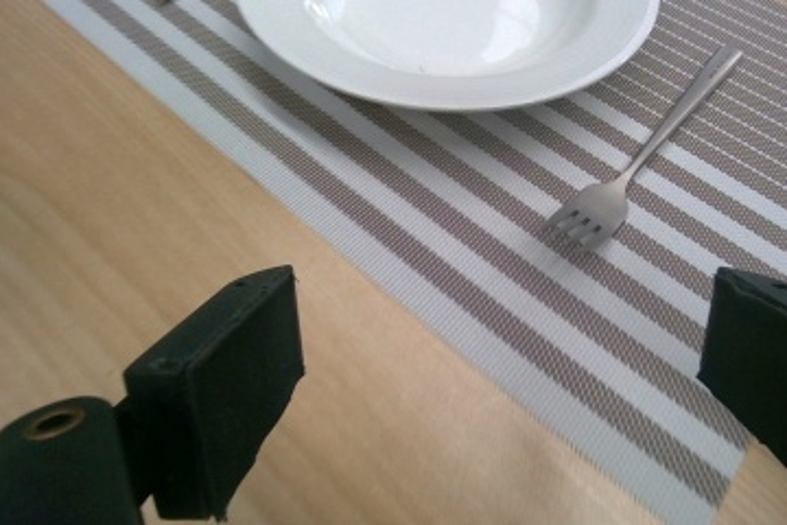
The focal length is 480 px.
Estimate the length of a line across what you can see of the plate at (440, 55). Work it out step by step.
Actual size ≈ 15.1 cm
Edge pixels: (278, 55), (630, 55)
Apparent size = 630 - 278 = 352 px
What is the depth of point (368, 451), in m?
0.163
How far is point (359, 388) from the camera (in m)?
0.172
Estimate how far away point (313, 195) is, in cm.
20.9
